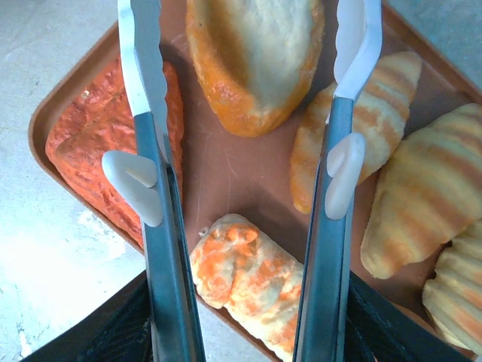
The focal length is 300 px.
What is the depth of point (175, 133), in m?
0.20
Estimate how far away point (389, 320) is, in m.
0.06
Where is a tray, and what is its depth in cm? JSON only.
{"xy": [235, 173], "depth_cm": 22.9}
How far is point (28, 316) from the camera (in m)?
0.22
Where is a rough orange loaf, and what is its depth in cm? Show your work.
Pixel: (245, 274)
Endpoints: (233, 317), (283, 250)
Apparent size = √((283 − 233)² + (317 − 250)²) = 84 px
Real size ≈ 5.4 cm
Distance from the camera = focal length × real size / apparent size = 300 × 5.4 / 84 = 19.3 cm
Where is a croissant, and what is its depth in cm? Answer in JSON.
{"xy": [382, 111], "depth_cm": 19.0}
